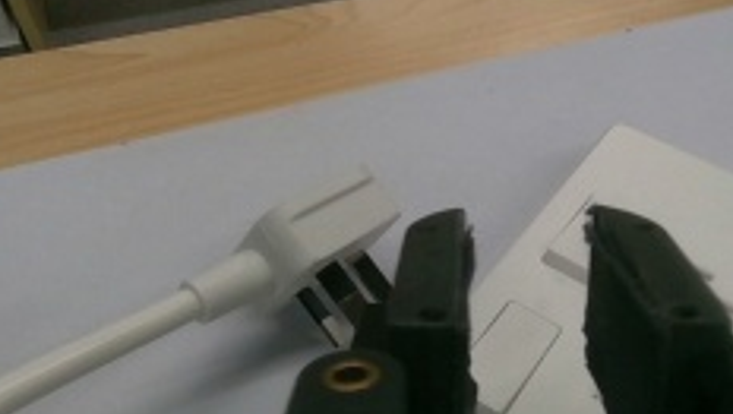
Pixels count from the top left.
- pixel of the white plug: (317, 229)
